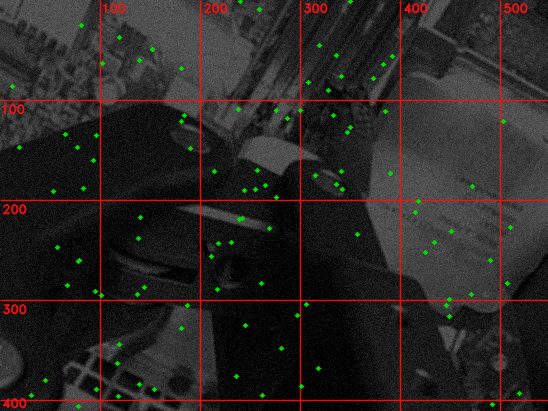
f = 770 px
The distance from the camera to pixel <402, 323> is 8.9 cm.
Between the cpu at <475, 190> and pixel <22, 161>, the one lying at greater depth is the cpu at <475, 190>.
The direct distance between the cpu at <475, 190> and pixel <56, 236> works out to 8.7 cm.
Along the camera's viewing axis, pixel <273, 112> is 29.0 cm out.
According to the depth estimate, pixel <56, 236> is 8.5 cm from the camera.
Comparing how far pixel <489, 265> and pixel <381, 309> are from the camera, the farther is pixel <489, 265>.
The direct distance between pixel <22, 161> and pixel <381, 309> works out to 4.5 cm.
